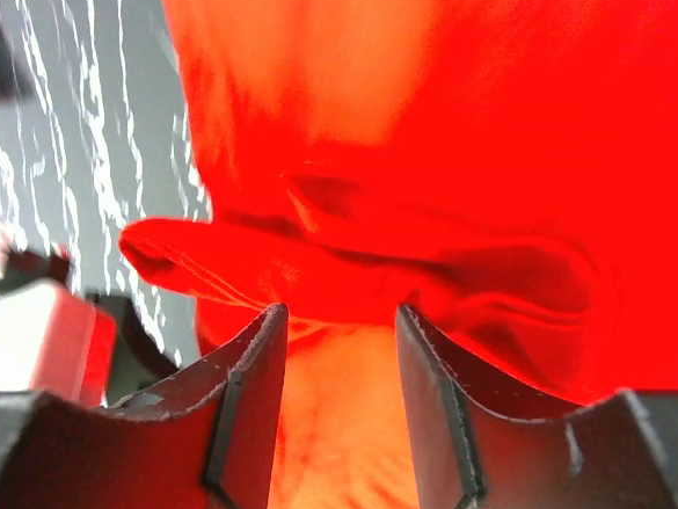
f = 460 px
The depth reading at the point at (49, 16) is 26.4 cm.
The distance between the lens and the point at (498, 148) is 12.7 cm.
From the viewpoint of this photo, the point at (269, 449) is 11.6 cm away.
